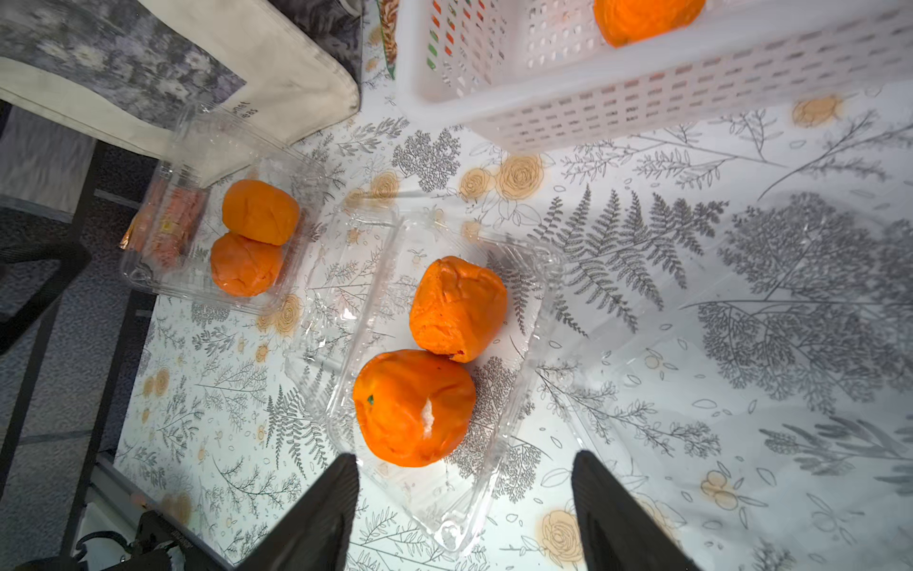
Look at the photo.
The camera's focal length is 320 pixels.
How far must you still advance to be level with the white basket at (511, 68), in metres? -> 0.263
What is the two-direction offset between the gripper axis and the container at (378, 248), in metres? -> left: 0.084 and down: 0.023
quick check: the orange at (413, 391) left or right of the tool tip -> left
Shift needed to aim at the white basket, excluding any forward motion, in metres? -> right: 0.042 and up: 0.123
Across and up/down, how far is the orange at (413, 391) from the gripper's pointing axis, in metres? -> left: 0.030 and down: 0.054
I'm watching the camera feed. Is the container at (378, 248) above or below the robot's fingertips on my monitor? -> above
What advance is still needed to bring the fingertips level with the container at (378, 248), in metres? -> 0.240
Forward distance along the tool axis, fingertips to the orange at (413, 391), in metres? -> 0.088
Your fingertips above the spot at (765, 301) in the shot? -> no
